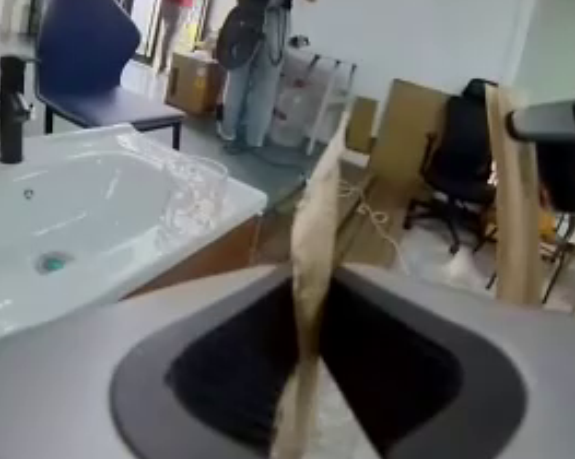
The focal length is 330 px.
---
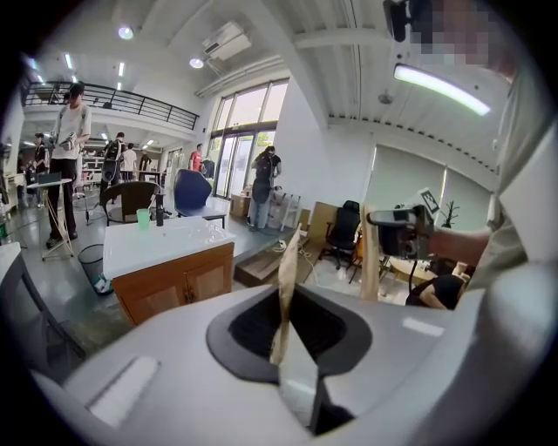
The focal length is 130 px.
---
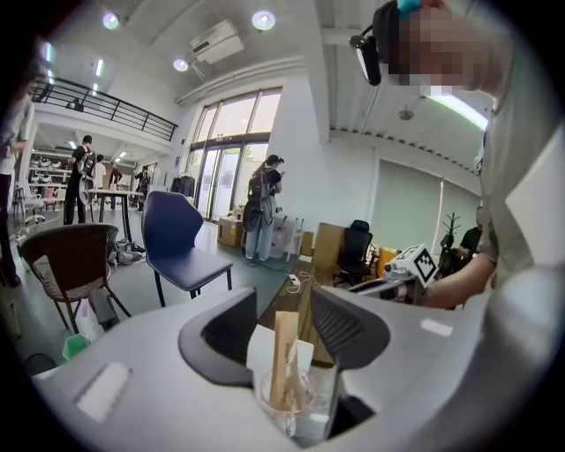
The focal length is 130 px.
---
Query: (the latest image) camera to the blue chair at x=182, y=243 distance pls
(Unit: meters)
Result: about 0.77 meters
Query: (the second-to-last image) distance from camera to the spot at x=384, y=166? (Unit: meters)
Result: about 2.12 meters
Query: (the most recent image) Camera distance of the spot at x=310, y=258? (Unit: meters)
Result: about 2.64 meters
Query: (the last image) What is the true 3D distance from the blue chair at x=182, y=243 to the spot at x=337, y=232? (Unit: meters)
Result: about 2.41 meters
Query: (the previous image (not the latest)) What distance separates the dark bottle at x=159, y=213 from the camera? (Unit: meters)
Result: about 0.57 meters
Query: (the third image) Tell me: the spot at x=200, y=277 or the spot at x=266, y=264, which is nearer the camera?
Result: the spot at x=200, y=277
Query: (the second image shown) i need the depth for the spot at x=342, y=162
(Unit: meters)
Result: about 2.46 meters
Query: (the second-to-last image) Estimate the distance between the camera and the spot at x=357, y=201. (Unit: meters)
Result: about 2.43 meters
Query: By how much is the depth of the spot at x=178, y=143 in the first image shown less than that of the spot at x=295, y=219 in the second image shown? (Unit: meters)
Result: 1.75 meters
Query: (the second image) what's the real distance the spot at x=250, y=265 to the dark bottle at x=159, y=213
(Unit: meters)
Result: about 1.07 meters
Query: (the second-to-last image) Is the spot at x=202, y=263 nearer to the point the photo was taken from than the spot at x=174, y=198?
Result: yes
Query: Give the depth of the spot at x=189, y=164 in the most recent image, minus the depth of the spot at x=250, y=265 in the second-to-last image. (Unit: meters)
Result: 2.62 meters
